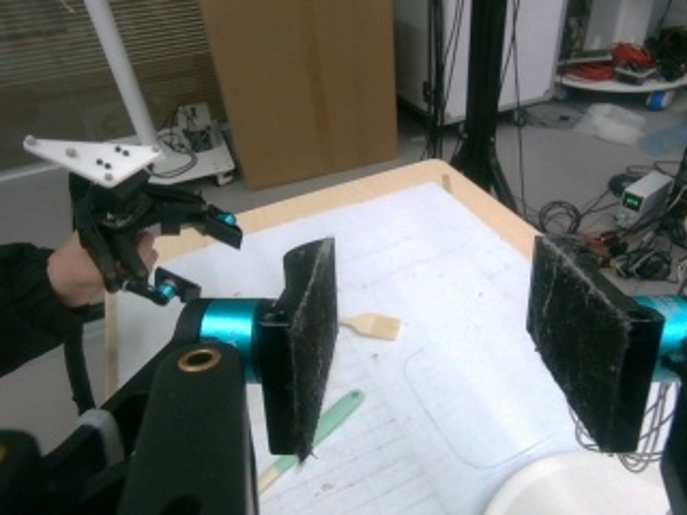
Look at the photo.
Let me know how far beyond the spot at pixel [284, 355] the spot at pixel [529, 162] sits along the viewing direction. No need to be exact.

7 feet

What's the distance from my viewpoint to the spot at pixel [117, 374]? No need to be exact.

2 feet

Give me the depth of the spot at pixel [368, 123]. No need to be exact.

7 feet

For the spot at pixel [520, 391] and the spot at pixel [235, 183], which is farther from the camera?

the spot at pixel [235, 183]

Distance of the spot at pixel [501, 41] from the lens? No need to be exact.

5 feet

